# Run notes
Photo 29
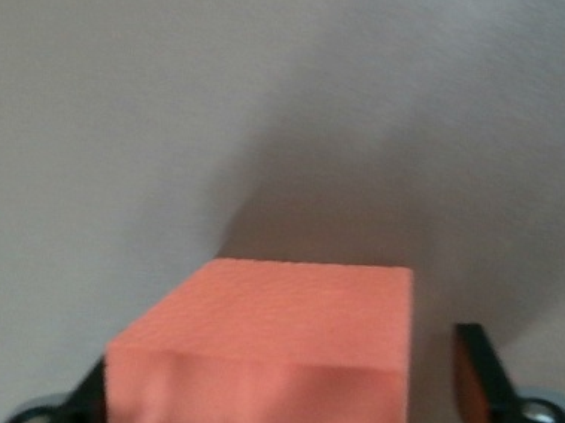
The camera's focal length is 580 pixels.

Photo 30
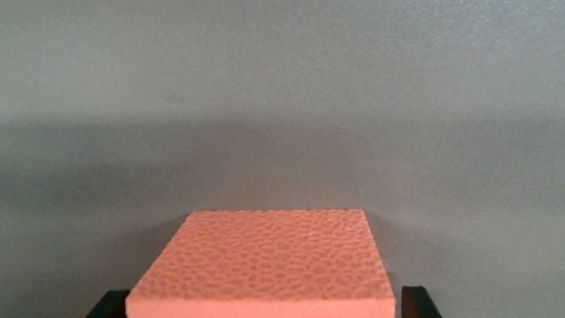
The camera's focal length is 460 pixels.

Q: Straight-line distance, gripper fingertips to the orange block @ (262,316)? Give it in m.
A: 0.066 m
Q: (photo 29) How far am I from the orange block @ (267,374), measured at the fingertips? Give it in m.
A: 0.060 m
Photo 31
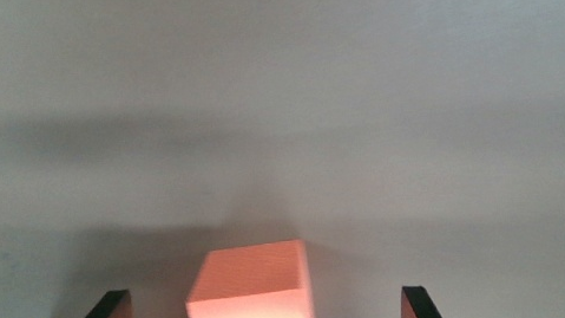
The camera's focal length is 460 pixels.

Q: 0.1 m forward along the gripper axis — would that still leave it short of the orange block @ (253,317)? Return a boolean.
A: false
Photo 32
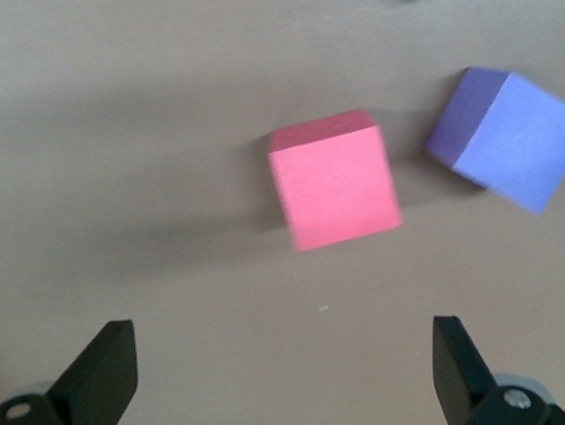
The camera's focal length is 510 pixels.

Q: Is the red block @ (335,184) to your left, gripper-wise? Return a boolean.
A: false
